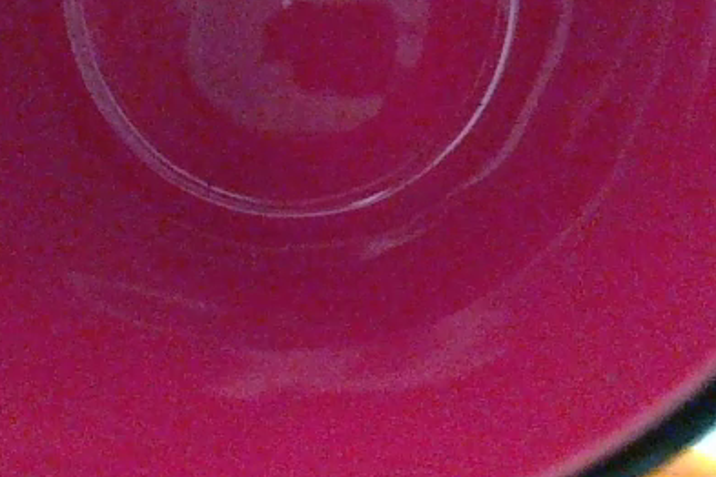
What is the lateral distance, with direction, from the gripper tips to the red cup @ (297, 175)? 0.4 inches to the left.
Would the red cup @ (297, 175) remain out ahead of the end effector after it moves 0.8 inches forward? Yes.
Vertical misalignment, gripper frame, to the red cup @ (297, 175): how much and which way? 0.6 inches up.
